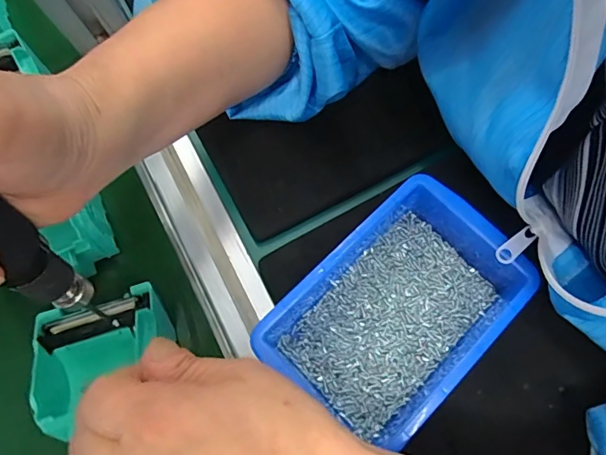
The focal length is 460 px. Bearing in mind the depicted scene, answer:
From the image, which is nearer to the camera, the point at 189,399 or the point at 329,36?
the point at 189,399

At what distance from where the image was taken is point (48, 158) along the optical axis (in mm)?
179

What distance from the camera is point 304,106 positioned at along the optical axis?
30.2 cm

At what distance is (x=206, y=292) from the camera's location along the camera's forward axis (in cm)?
33.2

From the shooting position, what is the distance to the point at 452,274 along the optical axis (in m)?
0.292

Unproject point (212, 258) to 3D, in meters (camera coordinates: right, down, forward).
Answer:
(-0.064, 0.022, 0.334)

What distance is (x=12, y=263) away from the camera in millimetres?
203

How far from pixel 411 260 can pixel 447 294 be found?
0.031 metres

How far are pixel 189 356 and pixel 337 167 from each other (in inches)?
6.86

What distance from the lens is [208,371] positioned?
21.7cm

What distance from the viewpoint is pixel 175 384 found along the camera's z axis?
20.4 cm

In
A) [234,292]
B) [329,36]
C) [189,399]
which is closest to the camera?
[189,399]

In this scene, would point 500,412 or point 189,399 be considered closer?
point 189,399

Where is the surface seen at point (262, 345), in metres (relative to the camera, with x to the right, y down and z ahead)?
(-0.021, 0.063, 0.250)

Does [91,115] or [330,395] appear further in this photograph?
[330,395]

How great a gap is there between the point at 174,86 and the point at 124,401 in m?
0.150

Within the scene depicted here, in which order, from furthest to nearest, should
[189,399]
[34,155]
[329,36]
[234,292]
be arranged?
[234,292]
[329,36]
[189,399]
[34,155]

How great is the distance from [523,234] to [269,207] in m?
0.171

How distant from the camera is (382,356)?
276mm

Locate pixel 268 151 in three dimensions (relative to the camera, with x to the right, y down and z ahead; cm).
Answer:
(-2.4, -5.6, 34.0)

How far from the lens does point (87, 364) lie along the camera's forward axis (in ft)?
1.012

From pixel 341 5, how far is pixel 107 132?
172 mm

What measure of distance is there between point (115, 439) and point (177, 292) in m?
0.159
